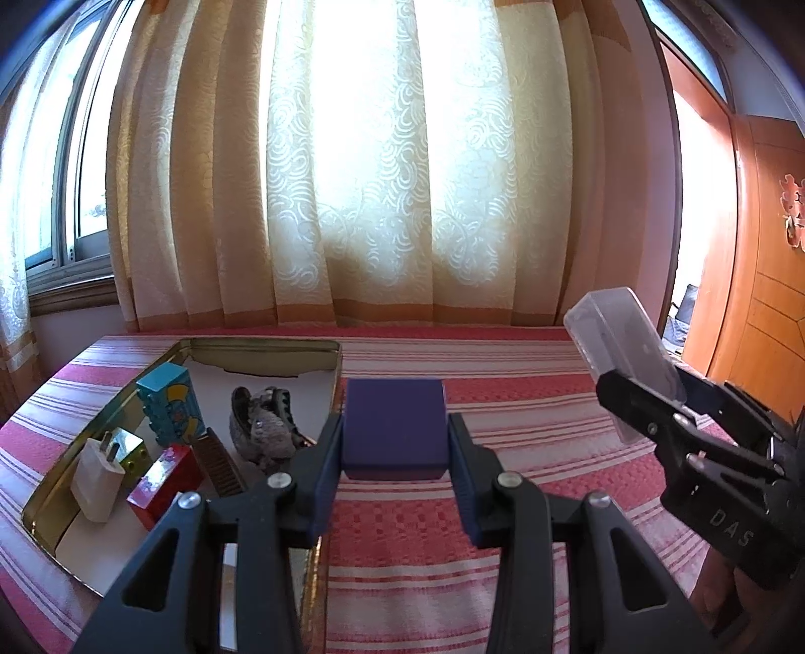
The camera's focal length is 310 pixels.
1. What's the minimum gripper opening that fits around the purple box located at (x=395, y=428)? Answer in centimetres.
about 3.7 cm
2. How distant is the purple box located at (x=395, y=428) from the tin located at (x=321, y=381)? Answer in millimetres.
about 221 mm
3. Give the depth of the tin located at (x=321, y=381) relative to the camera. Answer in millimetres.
about 313 mm
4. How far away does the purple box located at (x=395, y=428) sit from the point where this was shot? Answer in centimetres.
about 10.5 cm
